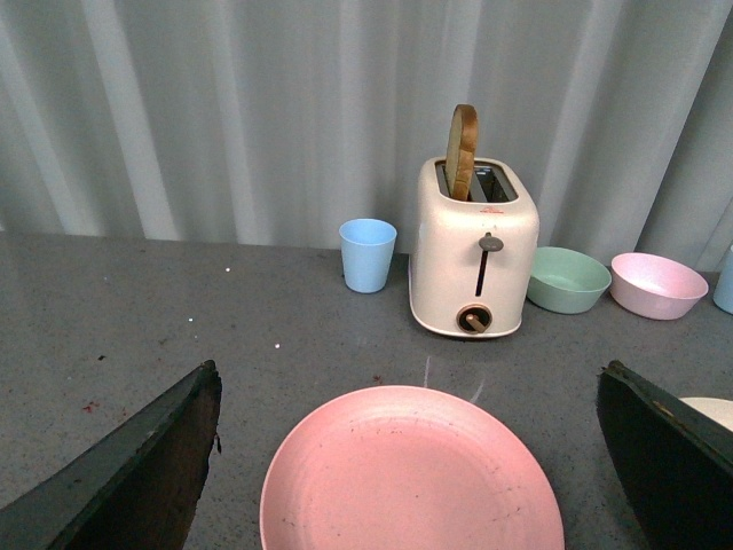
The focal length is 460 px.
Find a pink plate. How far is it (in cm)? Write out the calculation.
Location: (391, 466)
Edge pixels: (269, 468), (540, 468)
Size in pixels = 540 - 269 = 271 px
Real size ≈ 22.2 cm
Distance = focal length · real size / size in pixels = 460 · 22.2 / 271 = 37.7 cm
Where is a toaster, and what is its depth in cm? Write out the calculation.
Location: (472, 257)
Edge pixels: (416, 241), (533, 254)
Size in pixels = √((533 - 416)² + (254 - 241)²) = 118 px
Real size ≈ 12.9 cm
Distance = focal length · real size / size in pixels = 460 · 12.9 / 118 = 50.3 cm
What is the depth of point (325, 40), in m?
0.586
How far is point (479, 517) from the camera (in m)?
0.364
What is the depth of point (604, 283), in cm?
61.7
